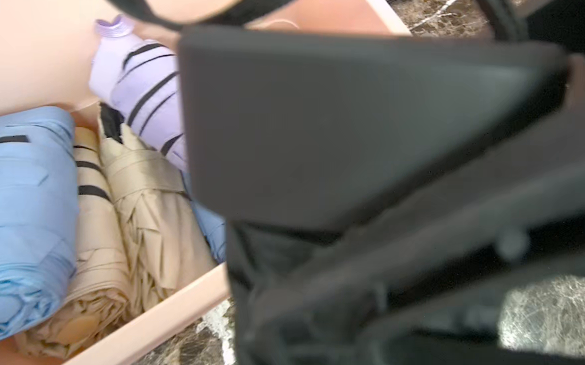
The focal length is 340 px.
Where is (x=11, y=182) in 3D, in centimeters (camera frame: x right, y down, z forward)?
(-15.4, -0.2, 22.4)

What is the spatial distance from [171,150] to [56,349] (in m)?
0.12

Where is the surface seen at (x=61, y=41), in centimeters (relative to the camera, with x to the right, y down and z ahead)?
(-14.7, -8.8, 24.6)

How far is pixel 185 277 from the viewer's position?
0.26 meters

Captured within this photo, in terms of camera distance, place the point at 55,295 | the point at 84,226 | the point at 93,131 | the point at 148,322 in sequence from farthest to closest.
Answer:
the point at 93,131 → the point at 84,226 → the point at 55,295 → the point at 148,322

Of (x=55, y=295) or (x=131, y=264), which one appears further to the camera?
(x=131, y=264)

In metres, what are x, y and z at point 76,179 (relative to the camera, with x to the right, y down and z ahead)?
(-0.143, -0.004, 0.262)

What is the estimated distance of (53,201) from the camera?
23.1 centimetres

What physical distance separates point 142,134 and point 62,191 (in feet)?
0.18

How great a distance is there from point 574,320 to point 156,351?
359 mm

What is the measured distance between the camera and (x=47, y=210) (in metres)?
0.22

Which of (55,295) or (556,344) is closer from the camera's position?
(55,295)

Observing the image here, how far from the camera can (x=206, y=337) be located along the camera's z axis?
0.967ft

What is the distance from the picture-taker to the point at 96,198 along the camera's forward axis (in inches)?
10.40

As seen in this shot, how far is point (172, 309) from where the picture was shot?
16.0 cm

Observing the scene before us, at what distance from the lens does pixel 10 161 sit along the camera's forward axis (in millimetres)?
235

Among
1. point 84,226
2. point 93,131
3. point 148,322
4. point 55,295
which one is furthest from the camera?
point 93,131

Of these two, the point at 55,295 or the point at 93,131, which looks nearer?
the point at 55,295

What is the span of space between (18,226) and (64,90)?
11.0 cm

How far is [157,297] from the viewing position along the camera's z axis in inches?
9.66

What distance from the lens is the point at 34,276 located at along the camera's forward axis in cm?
19.3

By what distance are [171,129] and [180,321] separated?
0.12m

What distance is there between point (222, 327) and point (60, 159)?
16.2 cm
